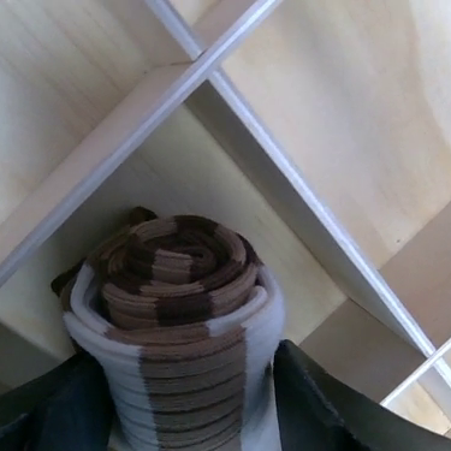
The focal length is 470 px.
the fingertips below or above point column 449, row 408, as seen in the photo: above
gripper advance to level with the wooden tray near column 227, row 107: 11 millimeters
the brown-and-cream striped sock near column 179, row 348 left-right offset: left: 2 millimeters
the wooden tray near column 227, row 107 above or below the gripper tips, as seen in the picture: above
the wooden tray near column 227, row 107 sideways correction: right: 9 millimeters
